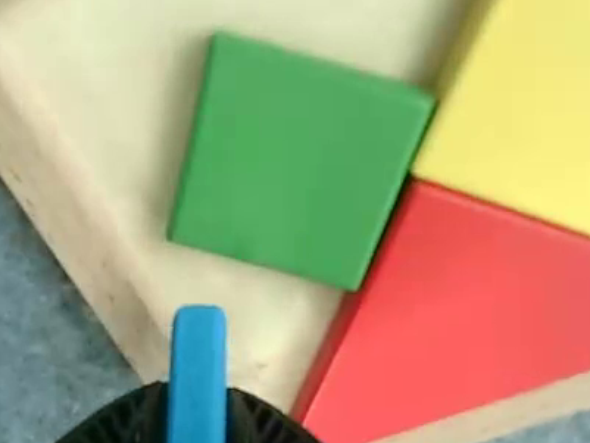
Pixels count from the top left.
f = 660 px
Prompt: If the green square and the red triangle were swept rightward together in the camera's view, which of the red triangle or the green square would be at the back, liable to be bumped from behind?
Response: the green square

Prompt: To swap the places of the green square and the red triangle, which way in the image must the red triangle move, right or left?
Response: left

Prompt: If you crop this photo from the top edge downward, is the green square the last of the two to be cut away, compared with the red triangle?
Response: no

